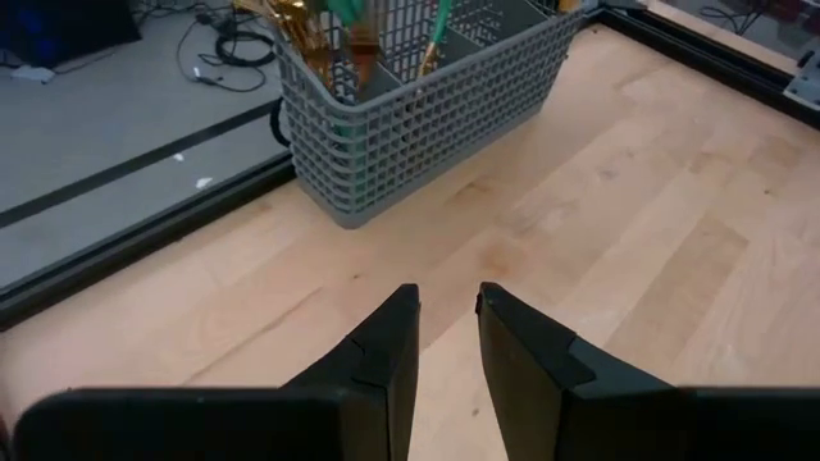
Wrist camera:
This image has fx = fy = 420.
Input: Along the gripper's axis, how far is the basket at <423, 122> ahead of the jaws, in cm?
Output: 24.4
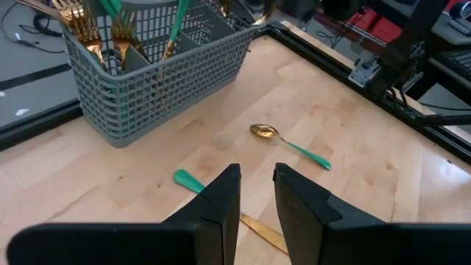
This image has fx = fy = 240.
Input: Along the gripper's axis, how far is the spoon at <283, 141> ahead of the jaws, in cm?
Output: 32.5
